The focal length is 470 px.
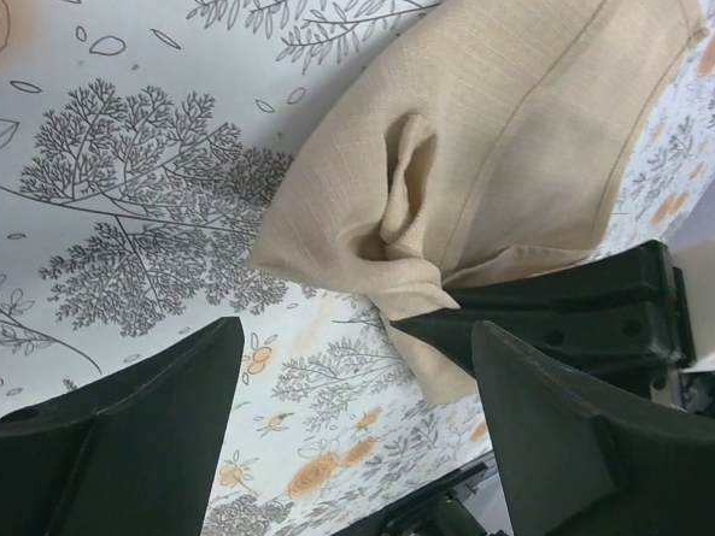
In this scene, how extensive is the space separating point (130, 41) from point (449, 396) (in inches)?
10.39

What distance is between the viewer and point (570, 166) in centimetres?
30.7

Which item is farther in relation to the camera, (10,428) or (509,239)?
(509,239)

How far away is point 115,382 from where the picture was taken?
0.091m

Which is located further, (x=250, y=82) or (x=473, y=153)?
(x=473, y=153)

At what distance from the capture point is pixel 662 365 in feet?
0.647

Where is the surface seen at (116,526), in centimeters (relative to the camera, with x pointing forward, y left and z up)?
(7.5, 3.9, -4.2)

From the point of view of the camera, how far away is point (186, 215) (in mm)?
162

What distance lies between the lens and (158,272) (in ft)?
0.547

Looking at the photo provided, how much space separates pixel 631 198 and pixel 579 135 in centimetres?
16.6

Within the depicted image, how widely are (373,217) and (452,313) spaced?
8.1 cm

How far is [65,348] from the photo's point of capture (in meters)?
0.161

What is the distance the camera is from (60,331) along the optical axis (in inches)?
6.14

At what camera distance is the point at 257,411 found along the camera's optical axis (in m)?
0.248

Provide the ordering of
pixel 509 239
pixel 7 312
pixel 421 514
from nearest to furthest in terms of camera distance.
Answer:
1. pixel 7 312
2. pixel 509 239
3. pixel 421 514

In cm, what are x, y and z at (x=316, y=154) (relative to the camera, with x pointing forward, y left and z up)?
(15.8, 1.4, 3.8)

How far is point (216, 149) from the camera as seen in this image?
0.511 feet

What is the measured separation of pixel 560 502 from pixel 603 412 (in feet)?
0.070

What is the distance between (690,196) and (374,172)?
528mm

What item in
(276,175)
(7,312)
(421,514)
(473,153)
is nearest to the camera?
(7,312)

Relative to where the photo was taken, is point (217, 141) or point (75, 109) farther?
point (217, 141)

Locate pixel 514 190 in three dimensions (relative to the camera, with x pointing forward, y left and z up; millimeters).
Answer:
(279, -93, 45)

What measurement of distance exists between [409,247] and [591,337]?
0.091 meters
